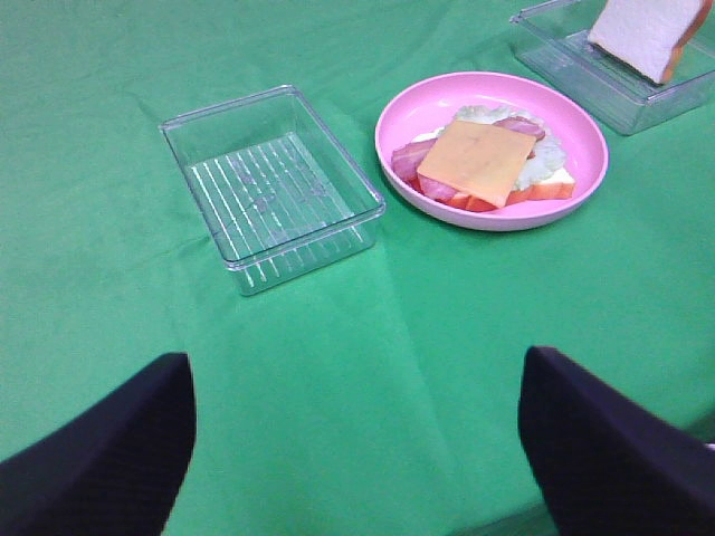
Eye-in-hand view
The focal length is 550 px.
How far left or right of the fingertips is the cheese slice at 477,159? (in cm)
11.4 centimetres to the right
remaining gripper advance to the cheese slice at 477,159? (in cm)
38.4 centimetres
